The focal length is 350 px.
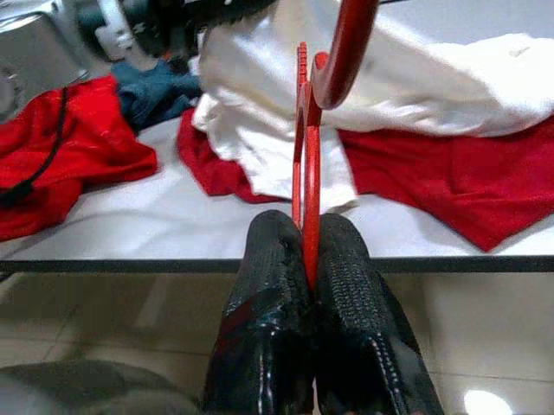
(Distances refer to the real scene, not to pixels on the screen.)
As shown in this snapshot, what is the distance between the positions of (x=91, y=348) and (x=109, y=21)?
1.066 meters

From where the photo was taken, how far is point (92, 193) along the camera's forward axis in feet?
1.085

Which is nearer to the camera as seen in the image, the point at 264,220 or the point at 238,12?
the point at 264,220

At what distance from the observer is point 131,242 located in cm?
27.0

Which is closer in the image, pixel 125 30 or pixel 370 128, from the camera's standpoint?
pixel 125 30

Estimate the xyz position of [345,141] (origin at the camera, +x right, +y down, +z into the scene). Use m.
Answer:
(0.060, -0.054, 0.303)

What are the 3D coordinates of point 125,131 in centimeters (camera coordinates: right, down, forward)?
(-15.8, -7.5, 36.0)

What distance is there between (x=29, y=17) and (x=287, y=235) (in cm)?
23.6

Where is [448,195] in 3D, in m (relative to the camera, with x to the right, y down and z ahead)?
(0.116, -0.005, 0.232)

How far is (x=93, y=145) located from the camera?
0.346m

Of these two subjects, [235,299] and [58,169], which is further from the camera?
[58,169]

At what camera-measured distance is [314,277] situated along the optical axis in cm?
7.1

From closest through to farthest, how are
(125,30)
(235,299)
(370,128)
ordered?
(235,299) → (125,30) → (370,128)

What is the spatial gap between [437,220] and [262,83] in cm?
16.1

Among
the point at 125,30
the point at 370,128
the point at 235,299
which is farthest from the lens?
the point at 370,128

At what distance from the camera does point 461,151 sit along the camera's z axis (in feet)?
0.814

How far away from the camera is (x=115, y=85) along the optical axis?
1.335ft

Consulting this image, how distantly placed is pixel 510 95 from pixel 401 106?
0.240 feet

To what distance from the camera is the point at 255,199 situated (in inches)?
10.82

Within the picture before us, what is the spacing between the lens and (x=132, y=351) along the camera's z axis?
0.986 metres

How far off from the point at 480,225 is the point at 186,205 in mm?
216

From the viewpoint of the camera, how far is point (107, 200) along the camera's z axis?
317 mm

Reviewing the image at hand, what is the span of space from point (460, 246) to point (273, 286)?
187 millimetres
